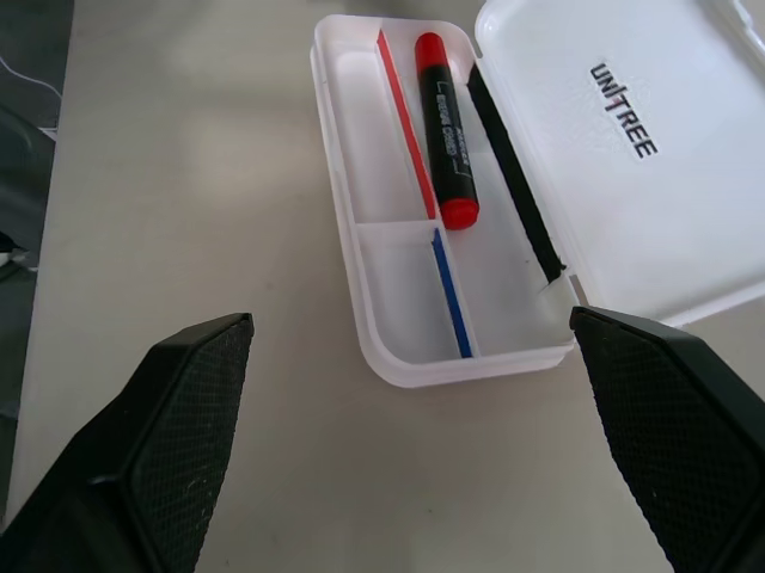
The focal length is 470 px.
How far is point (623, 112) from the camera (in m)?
0.193
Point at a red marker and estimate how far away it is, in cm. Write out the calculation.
Position in the image: (450, 170)
Edges: (425, 135), (462, 127)
Span in pixels = √((462 - 425)² + (135 - 127)²) = 38 px
True span ≈ 1.7 cm
Distance from the camera = focal length · true span / span in pixels = 470 · 1.7 / 38 = 21.0 cm
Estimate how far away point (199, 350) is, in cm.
7.4
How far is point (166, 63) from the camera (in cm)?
24.0
